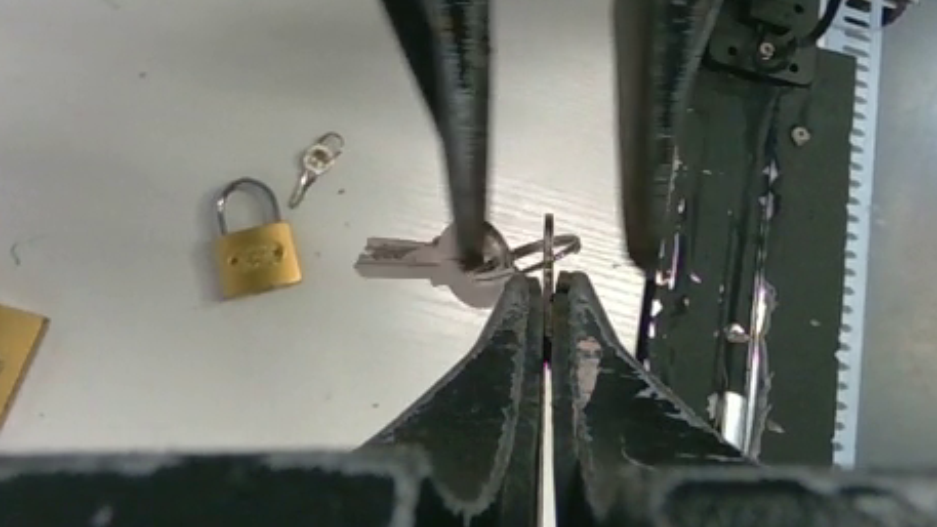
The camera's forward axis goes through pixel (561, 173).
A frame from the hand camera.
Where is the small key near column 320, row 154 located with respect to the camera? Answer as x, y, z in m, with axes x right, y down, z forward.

(-0.124, -0.010, 0.458)

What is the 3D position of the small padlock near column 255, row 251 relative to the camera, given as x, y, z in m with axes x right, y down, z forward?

(-0.148, 0.038, 0.429)

